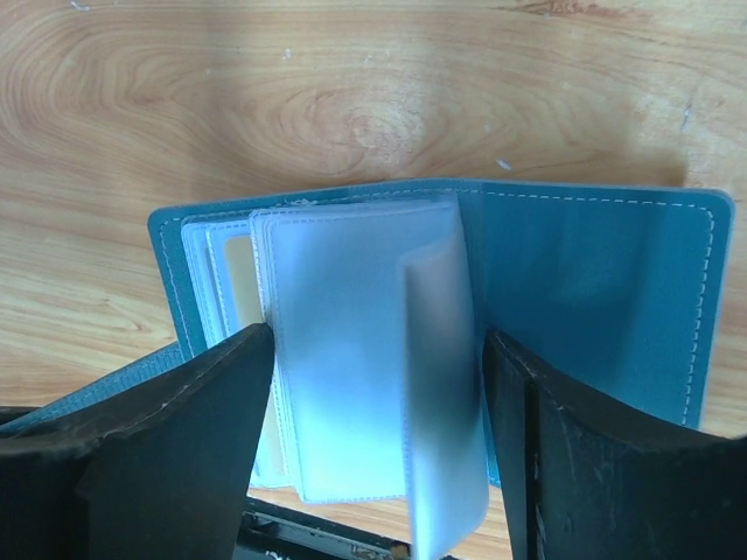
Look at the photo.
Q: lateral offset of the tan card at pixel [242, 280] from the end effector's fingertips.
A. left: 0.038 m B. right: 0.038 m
A

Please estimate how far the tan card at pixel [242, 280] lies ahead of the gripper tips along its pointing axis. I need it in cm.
0.8 cm

